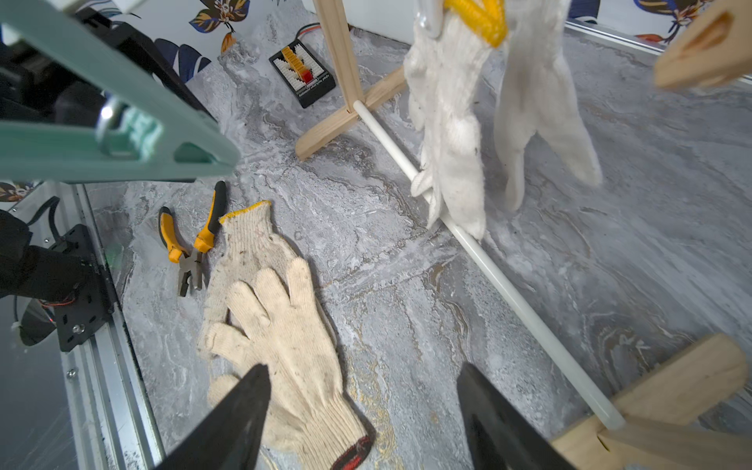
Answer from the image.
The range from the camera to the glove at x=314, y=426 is twenty-five centimetres.
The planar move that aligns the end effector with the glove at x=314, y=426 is five centimetres left and eighteen centimetres down.
